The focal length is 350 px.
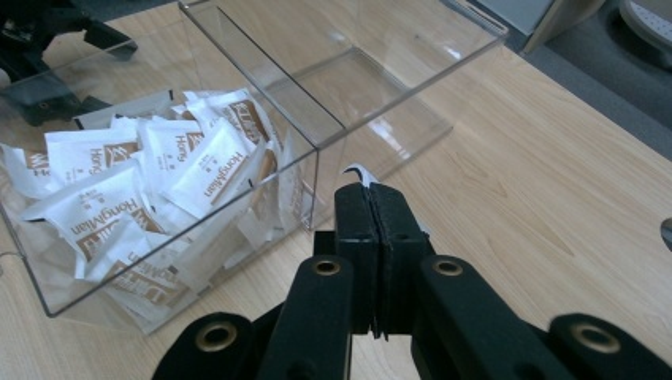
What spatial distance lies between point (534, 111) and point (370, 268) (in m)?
0.38

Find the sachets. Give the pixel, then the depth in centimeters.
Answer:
(160, 176), 21.9 centimeters

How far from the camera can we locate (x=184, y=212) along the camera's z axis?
0.711 feet

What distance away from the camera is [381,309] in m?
0.08

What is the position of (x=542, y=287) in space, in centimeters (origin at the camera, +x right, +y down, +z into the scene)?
(16.7, 7.9, 27.5)

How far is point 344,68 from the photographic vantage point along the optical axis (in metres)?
0.38

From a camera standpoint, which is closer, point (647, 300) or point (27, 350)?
point (27, 350)

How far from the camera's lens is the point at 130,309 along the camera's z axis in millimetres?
199

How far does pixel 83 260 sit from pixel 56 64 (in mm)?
260

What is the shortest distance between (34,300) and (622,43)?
2152 millimetres

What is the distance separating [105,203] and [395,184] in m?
0.22

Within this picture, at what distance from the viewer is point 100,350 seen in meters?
0.22

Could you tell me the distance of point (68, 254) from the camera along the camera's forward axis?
18.9 centimetres

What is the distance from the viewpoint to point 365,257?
0.08m

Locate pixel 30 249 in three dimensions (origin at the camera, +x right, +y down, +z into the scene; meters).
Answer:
(-0.146, 0.029, 0.164)

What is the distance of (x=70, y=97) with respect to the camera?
0.764ft

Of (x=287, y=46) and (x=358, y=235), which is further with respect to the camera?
(x=287, y=46)

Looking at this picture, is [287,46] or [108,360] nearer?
[108,360]

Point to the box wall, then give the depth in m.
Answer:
[262,87], 0.201 m
